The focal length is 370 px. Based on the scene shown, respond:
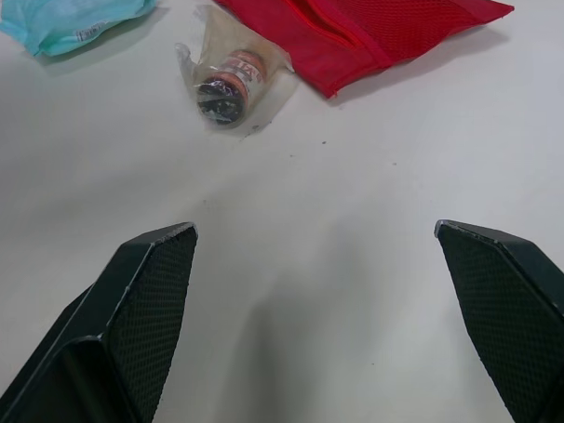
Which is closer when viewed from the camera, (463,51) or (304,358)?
(304,358)

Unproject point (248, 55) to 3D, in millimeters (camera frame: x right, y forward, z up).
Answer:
(-17, 186, 80)

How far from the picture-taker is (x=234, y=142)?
0.195 metres

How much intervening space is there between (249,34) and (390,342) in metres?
0.162

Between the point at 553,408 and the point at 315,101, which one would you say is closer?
the point at 553,408

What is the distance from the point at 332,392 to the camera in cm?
12.8

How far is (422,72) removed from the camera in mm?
228

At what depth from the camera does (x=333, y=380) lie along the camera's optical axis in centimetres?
13.0

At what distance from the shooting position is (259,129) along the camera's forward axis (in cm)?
19.8

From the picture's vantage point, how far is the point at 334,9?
23.3 cm

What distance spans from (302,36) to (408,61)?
0.070m

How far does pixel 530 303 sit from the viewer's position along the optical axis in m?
0.064

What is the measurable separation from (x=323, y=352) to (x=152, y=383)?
8.1cm

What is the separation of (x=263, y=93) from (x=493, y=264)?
0.152 meters

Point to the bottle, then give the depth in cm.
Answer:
(226, 84), 17.5 cm

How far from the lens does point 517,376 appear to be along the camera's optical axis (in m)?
0.069

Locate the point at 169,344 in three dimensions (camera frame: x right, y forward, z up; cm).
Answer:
(-2.4, 7.8, -2.9)

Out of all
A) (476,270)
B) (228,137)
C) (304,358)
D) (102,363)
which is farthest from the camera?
(228,137)
